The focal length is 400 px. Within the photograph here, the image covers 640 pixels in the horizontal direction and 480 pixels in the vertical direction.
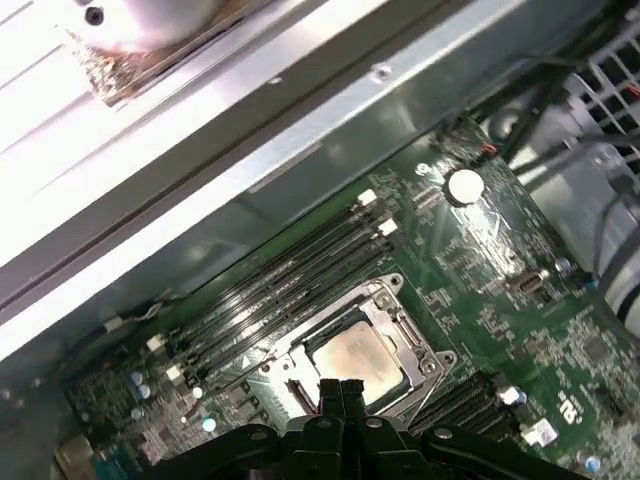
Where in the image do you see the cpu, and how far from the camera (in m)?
(356, 354), 0.229 m

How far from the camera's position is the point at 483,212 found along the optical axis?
0.779 feet

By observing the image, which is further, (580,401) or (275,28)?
(275,28)

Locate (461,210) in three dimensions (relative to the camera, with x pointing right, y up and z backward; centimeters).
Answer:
(8.7, 2.0, -23.8)

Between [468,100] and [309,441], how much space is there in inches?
8.29

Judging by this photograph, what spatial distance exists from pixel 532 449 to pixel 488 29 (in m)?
0.233

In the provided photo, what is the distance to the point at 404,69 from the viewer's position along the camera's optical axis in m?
0.094

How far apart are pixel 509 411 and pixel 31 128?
35.6cm

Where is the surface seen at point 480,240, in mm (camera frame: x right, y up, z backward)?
(97, 2, -237)

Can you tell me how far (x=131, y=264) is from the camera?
0.094 metres

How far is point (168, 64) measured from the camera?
27.2cm

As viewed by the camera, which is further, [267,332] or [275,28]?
[275,28]

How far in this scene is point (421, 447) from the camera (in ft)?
0.343

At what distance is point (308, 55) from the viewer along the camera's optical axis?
93 millimetres

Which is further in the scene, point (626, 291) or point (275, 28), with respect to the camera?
point (275, 28)

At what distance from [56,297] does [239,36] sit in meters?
0.240

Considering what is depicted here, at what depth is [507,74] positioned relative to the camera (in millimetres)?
235

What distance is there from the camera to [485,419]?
0.747 feet
